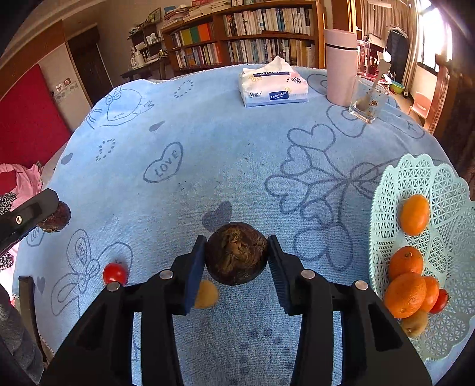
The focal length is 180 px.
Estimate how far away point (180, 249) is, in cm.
17.3
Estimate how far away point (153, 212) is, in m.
0.205
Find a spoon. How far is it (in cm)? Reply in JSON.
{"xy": [365, 103], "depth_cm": 24.3}
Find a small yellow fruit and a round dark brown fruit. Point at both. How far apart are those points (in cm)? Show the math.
Small yellow fruit: at (206, 293), depth ≈ 12.9 cm
Round dark brown fruit: at (236, 256), depth ≈ 10.2 cm
Offset across the image ≈ 4.9 cm
Depth offset = 12.9 - 10.2 = 2.7 cm
Distance = √(offset across the image² + depth offset²) = √(4.9² + 2.7²) = 5.6 cm
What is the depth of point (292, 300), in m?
0.066
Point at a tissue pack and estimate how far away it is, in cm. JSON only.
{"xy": [273, 88], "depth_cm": 28.3}
